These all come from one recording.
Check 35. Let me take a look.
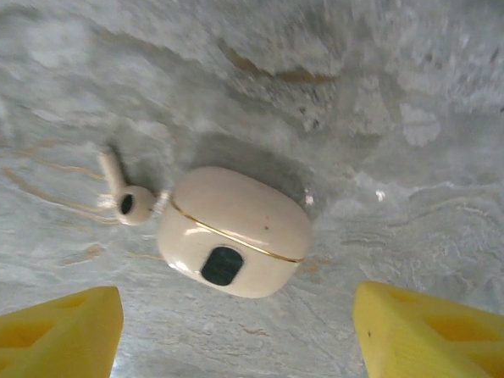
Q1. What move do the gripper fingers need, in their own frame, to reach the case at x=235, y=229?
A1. Left 0.0 inches / up 0.3 inches / forward 0.9 inches

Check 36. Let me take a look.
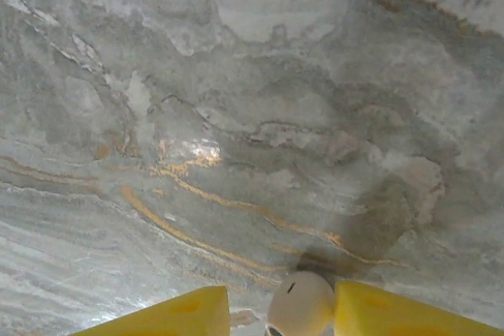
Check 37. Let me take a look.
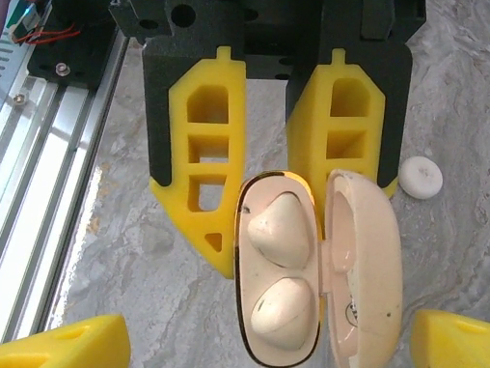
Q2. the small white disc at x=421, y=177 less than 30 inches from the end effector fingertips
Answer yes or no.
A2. Yes

